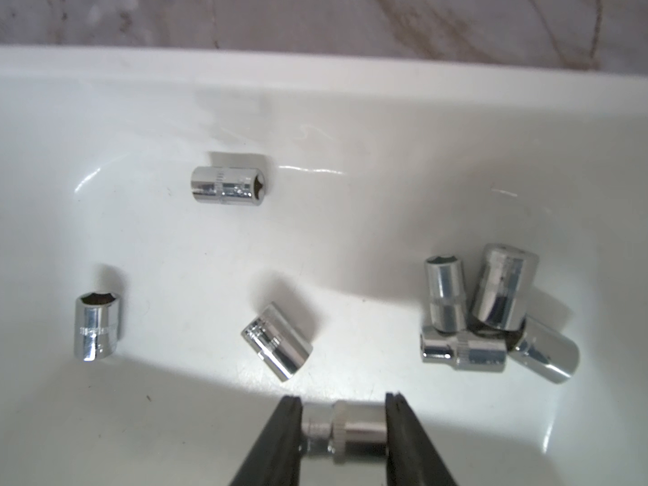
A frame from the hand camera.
Seen from the camera, the short socket at x=96, y=319 lies at a depth of 13.6cm.
The length of the short socket at x=96, y=319 is about 2.9cm.
